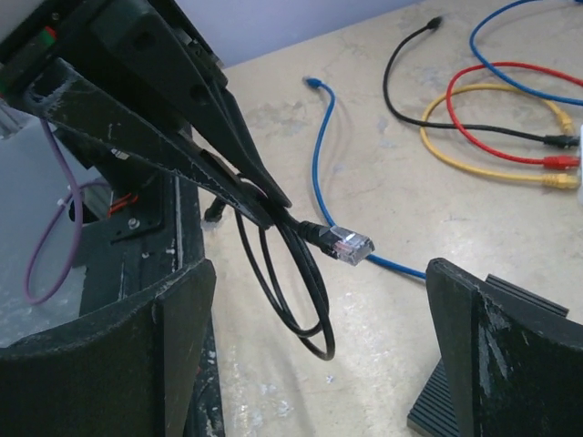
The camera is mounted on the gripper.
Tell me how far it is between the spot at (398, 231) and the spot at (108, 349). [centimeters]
About 36.4 cm

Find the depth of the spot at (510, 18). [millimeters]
About 598 mm

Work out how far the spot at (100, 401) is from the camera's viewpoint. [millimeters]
About 72 mm

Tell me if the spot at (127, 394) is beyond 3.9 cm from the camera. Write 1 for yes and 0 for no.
1

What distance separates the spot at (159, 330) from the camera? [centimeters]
About 9.7 cm

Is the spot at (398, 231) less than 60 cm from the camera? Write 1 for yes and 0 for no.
1

